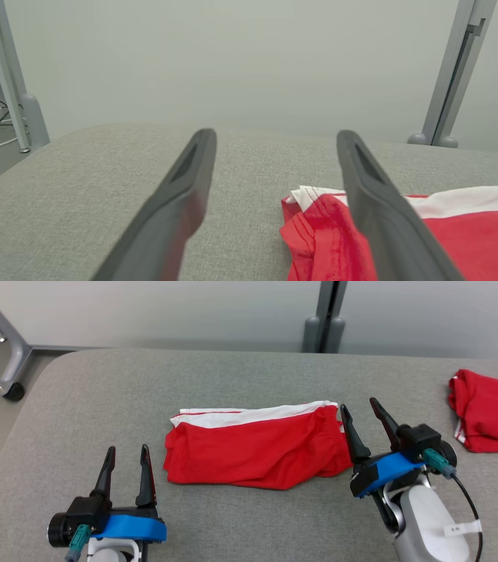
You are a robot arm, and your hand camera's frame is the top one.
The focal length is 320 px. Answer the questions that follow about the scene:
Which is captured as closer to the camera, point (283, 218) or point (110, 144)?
point (283, 218)

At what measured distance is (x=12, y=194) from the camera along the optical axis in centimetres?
33.1

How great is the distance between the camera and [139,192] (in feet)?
1.04

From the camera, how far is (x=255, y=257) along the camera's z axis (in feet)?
0.80

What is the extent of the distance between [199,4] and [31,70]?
17.99 inches

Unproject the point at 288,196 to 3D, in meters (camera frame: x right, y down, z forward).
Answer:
(0.036, 0.049, 0.278)

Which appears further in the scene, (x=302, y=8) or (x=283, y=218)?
(x=302, y=8)

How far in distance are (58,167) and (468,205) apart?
0.41 m

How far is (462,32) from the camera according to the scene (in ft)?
1.81

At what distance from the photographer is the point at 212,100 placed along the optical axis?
28.91 inches

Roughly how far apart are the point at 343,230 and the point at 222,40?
1.762ft

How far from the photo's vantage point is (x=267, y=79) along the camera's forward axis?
68.2 centimetres

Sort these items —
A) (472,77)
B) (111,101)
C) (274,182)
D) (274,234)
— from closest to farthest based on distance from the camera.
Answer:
1. (274,234)
2. (274,182)
3. (472,77)
4. (111,101)

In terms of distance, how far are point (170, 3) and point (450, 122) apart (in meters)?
0.65

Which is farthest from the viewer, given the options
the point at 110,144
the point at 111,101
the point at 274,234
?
the point at 111,101

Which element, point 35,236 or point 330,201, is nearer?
point 330,201

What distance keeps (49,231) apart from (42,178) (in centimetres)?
9.2

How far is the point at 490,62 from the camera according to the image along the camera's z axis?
564 mm

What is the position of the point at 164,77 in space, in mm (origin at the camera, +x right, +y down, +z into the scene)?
(-186, -141, 730)

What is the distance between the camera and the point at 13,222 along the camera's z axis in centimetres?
29.2

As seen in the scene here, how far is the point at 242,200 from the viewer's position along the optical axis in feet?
0.98

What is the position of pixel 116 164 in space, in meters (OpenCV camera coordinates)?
(-0.142, 0.026, 0.364)

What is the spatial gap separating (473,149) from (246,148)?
1.891ft
